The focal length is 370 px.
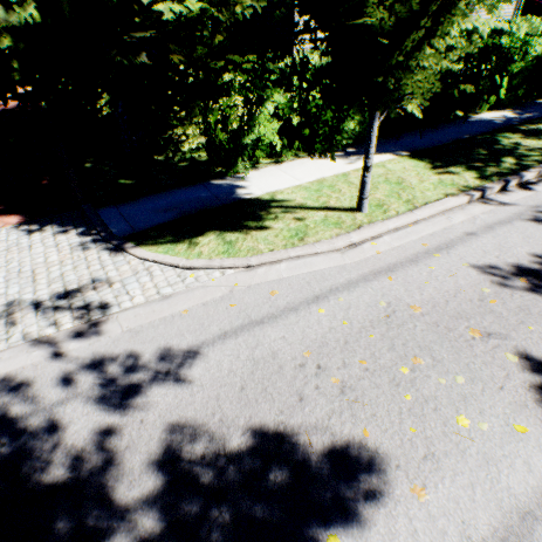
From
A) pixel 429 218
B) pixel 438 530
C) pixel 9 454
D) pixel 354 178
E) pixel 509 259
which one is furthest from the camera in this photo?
pixel 354 178

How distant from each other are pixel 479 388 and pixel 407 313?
109 cm

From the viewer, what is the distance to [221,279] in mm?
5018

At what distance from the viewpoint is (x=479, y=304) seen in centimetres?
461

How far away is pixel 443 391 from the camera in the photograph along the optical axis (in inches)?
142

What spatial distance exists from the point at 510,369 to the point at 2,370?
516 cm

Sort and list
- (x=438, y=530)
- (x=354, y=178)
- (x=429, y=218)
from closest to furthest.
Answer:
(x=438, y=530) → (x=429, y=218) → (x=354, y=178)

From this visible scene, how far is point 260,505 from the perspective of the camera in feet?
9.18

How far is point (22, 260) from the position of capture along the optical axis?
5376 millimetres

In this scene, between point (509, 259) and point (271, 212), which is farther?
point (271, 212)

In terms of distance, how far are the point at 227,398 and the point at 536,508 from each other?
2.47 metres

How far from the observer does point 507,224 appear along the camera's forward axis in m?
6.15

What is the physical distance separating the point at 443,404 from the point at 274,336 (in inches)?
67.9

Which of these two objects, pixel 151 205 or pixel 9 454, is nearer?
pixel 9 454

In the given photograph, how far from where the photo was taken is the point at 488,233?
5933 millimetres

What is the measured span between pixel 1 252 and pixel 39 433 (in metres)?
3.66

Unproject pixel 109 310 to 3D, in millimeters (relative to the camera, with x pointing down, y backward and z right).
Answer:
(491, -4504, -2003)

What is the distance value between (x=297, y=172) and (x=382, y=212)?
2.24 meters

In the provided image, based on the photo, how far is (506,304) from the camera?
4.61m

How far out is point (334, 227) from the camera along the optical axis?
592 cm

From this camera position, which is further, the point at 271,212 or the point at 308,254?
the point at 271,212

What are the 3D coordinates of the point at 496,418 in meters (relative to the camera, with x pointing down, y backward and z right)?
(1.28, -3.41, 1.95)

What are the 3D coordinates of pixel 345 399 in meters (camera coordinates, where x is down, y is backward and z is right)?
(1.19, -3.52, 0.68)
